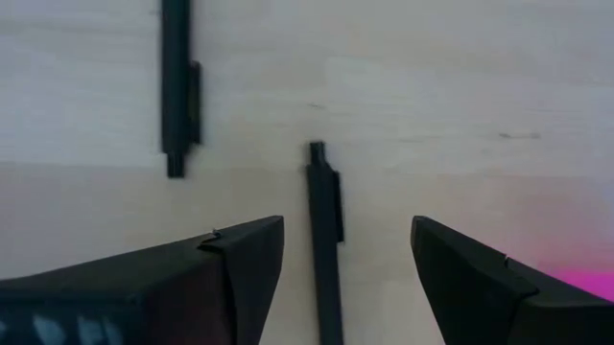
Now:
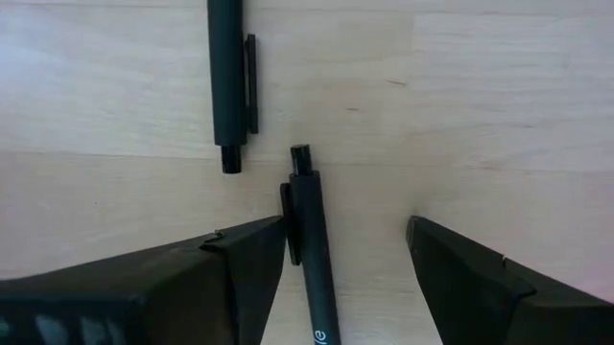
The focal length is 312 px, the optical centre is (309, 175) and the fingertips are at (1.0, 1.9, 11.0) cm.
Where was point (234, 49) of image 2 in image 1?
[182, 72]
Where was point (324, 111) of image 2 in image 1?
[257, 127]
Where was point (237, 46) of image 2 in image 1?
[184, 70]
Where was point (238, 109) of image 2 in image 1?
[183, 121]
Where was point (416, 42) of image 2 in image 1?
[329, 76]
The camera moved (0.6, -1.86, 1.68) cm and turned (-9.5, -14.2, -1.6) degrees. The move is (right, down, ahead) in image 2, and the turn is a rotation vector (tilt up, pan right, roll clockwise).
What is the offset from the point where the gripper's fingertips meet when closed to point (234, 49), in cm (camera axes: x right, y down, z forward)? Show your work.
In image 1: (182, 72)
Lens distortion: small
Corrected for the turn = (182, 72) rotated by (9.5, 14.2, 1.6) degrees = (264, 17)
Disparity in y = 17 - 49 = -32 px
Pixels from centre = 17 - 175 = -158 px
Depth = (focal length * move down - pixels from centre * move ahead) / disparity = (312 * (-1.86) - (-158) * 1.68) / (-32) = (-580.32 - (-265.44)) / (-32) = -314.88 / (-32) = 9.8 cm
Right of the camera = (x - centre x) * depth / focal length = (234 - 309) * 9.8 / 312 = -2.4 cm
Down from the camera = (y - centre y) * depth / focal length = (49 - 175) * 9.8 / 312 = -4.0 cm
Offset = (right, down, depth) - fingertips = (-2.4, -4.0, 9.8) - (1.0, 1.9, 11.0) = (-3.4, -5.9, -1.2) cm
Between the fingers? no
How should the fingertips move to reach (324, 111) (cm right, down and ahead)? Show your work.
In image 1: (257, 127)
Lens distortion: small
Corrected for the turn = (257, 127) rotated by (9.5, 14.2, 1.6) degrees = (337, 72)
Disparity in y = 72 - 111 = -39 px
Pixels from centre = 72 - 175 = -103 px
Depth = (focal length * move down - pixels from centre * move ahead) / disparity = (312 * (-1.86) - (-103) * 1.68) / (-39) = (-580.32 - (-173.04)) / (-39) = -407.28 / (-39) = 10.4 cm
Right of the camera = (x - centre x) * depth / focal length = (324 - 309) * 10.4 / 312 = 0.5 cm
Down from the camera = (y - centre y) * depth / focal length = (111 - 175) * 10.4 / 312 = -2.1 cm
Offset = (right, down, depth) - fingertips = (0.5, -2.1, 10.4) - (1.0, 1.9, 11.0) = (-0.5, -4.0, -0.6) cm
Between the fingers? no
